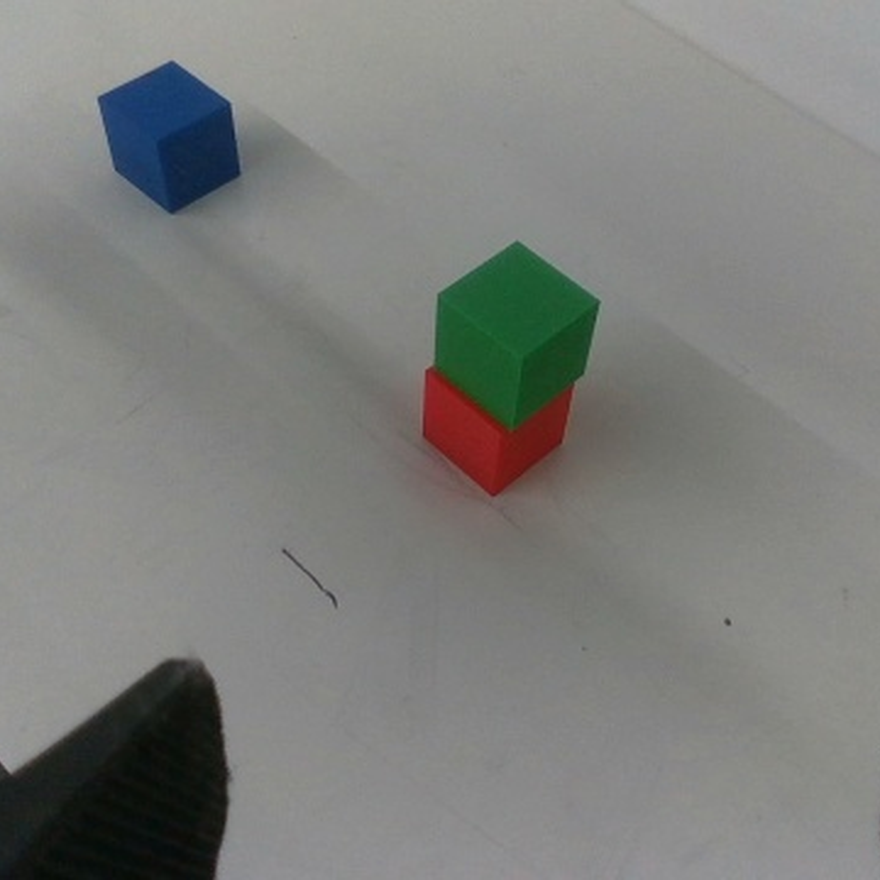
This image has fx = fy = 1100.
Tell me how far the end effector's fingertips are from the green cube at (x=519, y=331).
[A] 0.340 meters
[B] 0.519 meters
[A] 0.340 meters
